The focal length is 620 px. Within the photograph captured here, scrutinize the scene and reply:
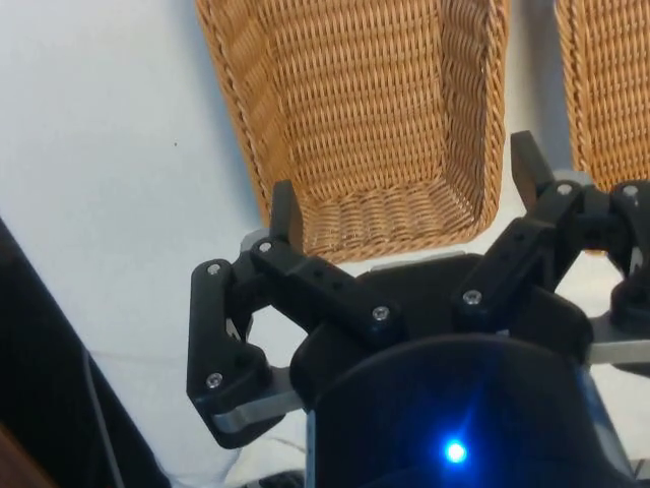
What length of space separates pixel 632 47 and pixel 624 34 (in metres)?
0.01

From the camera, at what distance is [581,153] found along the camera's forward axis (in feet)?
1.64

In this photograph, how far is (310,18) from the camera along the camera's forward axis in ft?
1.49

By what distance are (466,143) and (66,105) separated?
1.071ft

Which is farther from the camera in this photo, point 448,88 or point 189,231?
point 189,231

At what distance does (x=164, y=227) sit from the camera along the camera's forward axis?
597 millimetres

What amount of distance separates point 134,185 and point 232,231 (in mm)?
100

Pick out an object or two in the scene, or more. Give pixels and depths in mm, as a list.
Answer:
- wicker basket (355, 112): 512 mm

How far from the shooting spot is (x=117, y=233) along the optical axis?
59.8 centimetres

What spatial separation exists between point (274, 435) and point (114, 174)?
463mm

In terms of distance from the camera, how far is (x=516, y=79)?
0.51m

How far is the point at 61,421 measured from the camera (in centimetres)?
153.2

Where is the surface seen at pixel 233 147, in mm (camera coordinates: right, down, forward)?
(-82, -93, 539)

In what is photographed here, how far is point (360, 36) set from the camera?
0.47 metres

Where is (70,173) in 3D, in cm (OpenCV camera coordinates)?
(-22.6, -7.2, 54.7)

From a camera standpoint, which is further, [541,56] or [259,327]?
[259,327]

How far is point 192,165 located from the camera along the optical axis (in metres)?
0.55

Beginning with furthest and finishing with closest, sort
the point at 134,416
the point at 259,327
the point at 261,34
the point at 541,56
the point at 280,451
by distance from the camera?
the point at 280,451
the point at 134,416
the point at 259,327
the point at 541,56
the point at 261,34
